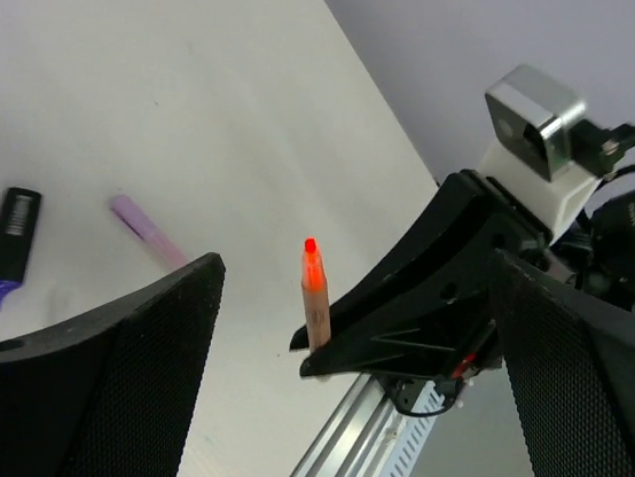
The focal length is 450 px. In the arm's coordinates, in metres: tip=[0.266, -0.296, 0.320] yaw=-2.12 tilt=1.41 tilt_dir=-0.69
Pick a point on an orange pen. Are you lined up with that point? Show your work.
Orange pen: pixel (313, 273)
Spot straight below the gripper: (99, 361)
Gap right in the image ≈ 0.013 m
Gap up in the image ≈ 0.008 m
Image right, in the arm's axes = (cos(yaw), sin(yaw)) = (cos(-2.12), sin(-2.12)) = (-0.522, -0.853)
Image up, in the arm's axes = (-sin(yaw), cos(yaw)) = (0.853, -0.522)
Move = gap right × image right + gap up × image up = 0.013 × (-0.522, -0.853) + 0.008 × (0.853, -0.522) = (0.000, -0.015) m
New position = tip + move = (0.266, -0.296) + (0.000, -0.015) = (0.266, -0.311) m
Length of the move = √(0.000² + (-0.015)²) = 0.015 m
Lined up (within 0.02 m)? 0.015 < 0.02, so yes
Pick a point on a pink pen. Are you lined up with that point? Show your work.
Pink pen: pixel (123, 204)
Spot straight below the gripper: (99, 361)
Gap right in the image ≈ -0.015 m, after correcting for the viewing angle (in raw pixels, the point is right of the landing spot)
Gap up in the image ≈ 0.127 m
Image right, in the arm's axes = (cos(yaw), sin(yaw)) = (cos(-2.12), sin(-2.12)) = (-0.522, -0.853)
Image up, in the arm's axes = (-sin(yaw), cos(yaw)) = (0.853, -0.522)
Move = gap right × image right + gap up × image up = -0.015 × (-0.522, -0.853) + 0.127 × (0.853, -0.522) = (0.116, -0.053) m
New position = tip + move = (0.266, -0.296) + (0.116, -0.053) = (0.382, -0.349) m
Length of the move = √(0.116² + (-0.053)²) = 0.128 m
Lined up (within 0.02 m)? 0.128 ≥ 0.02, so no
